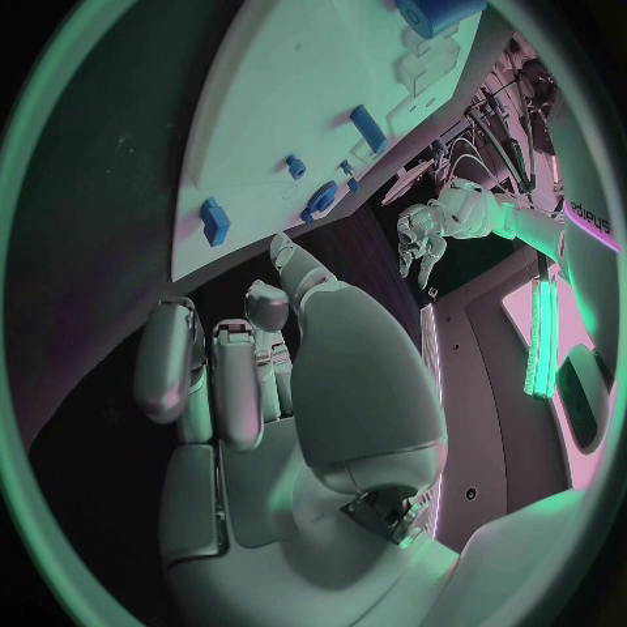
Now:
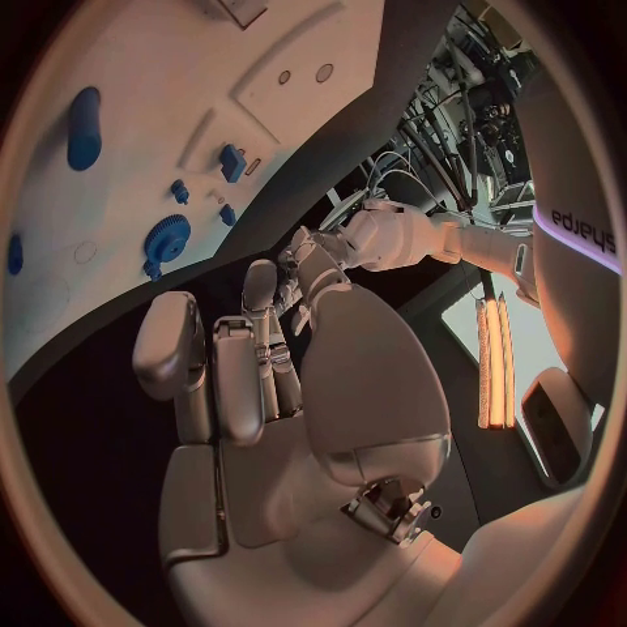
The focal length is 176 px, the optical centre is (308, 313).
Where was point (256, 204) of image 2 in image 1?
[363, 177]
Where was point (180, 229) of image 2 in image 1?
[334, 191]
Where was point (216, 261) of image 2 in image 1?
[322, 219]
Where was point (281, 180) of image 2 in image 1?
[382, 161]
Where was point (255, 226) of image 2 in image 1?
[353, 193]
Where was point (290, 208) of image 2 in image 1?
[377, 179]
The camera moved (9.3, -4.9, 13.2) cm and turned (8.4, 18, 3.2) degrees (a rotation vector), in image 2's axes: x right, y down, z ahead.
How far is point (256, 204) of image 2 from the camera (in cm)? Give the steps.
In image 1: (363, 177)
Lens distortion: too large to triangulate
Estimated depth ≈ 30.5 cm
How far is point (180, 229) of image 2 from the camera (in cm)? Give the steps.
In image 1: (334, 191)
Lens distortion: too large to triangulate
Estimated depth ≈ 16.3 cm
